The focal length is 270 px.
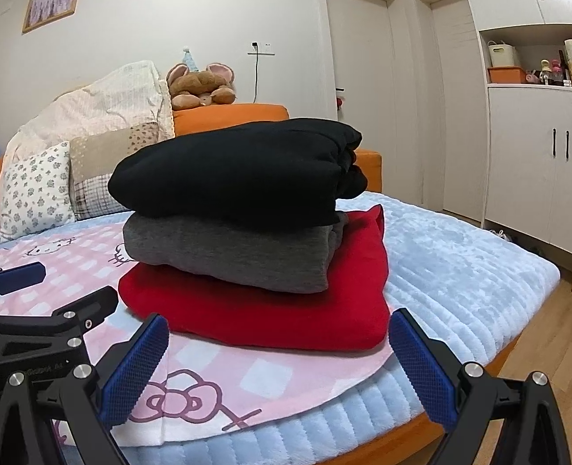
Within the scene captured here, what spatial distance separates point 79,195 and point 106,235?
480mm

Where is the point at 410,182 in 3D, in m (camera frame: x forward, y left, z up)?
(2.114, -1.041, 0.416)

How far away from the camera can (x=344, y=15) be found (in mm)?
1535

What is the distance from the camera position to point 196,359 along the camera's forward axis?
0.219 meters

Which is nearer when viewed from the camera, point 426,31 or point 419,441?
point 419,441

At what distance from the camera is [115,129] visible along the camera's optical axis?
3.236 feet

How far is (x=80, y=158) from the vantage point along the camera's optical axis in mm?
841

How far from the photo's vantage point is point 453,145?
6.152 feet

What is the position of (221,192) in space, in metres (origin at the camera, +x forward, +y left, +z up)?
(0.198, 0.048, 0.030)

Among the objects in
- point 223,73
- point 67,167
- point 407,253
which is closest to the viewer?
point 407,253

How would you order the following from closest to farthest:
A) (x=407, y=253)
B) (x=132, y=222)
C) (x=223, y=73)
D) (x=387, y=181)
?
(x=132, y=222) < (x=407, y=253) < (x=223, y=73) < (x=387, y=181)

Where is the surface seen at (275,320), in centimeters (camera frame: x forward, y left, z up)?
(22.3, 0.9, -7.4)

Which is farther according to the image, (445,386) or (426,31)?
(426,31)

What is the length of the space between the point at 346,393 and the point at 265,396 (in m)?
0.062

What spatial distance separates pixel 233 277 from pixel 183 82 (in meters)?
1.299

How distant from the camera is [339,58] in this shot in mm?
1614

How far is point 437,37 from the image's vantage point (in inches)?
62.00

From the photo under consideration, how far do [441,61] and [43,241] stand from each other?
2688mm

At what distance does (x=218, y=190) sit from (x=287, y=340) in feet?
0.442

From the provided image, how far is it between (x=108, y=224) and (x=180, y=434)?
77.8 centimetres

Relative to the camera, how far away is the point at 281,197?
0.185m

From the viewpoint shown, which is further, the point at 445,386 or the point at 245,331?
the point at 245,331

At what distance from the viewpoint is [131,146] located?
3.026ft
